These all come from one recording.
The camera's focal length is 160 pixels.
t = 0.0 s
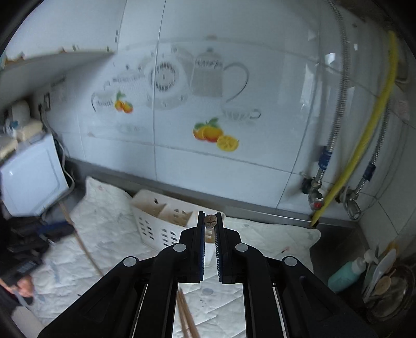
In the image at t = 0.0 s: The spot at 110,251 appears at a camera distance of 33.0 centimeters.
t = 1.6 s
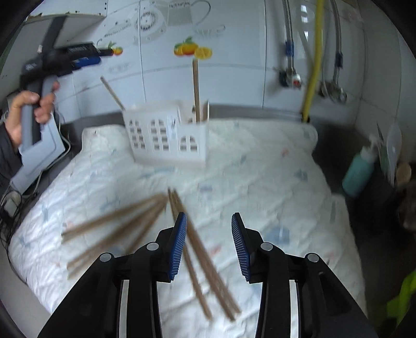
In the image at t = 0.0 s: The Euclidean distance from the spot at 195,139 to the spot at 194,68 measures 15.4 centimeters.
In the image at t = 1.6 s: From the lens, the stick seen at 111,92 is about 38.2 centimeters away.
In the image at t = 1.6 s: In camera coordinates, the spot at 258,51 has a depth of 28.5 centimeters.
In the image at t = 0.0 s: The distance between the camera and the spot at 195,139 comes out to 34.2 centimeters.
